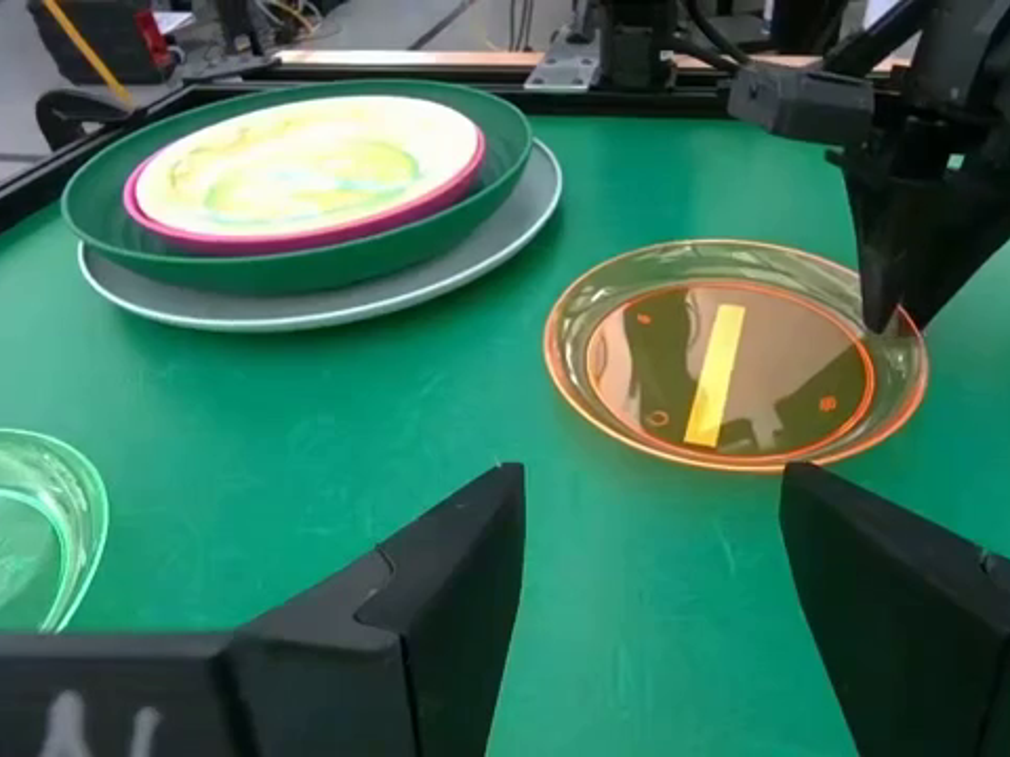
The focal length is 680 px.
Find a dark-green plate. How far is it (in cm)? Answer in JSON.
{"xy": [314, 270], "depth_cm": 30.8}
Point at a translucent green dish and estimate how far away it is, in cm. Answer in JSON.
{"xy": [9, 490], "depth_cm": 24.2}
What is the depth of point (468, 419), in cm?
27.0
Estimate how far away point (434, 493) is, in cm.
24.2
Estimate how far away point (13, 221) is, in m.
0.41
